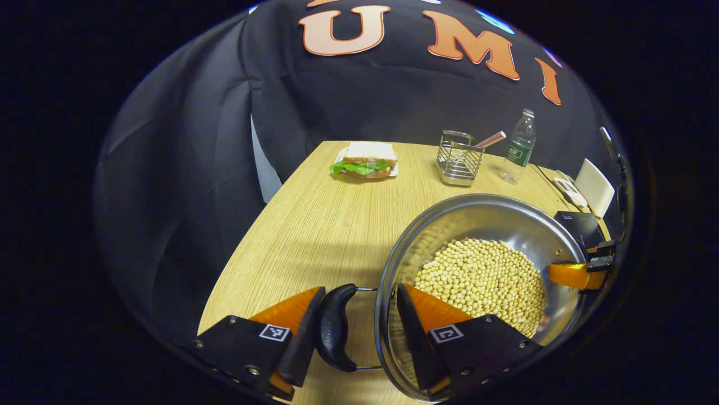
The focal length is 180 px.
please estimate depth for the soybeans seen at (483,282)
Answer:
approximately 6.2 inches
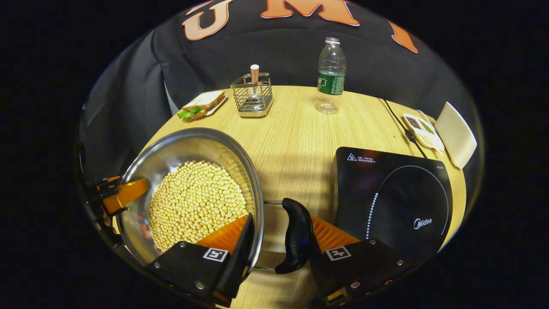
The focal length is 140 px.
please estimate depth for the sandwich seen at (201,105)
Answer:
approximately 13.4 inches
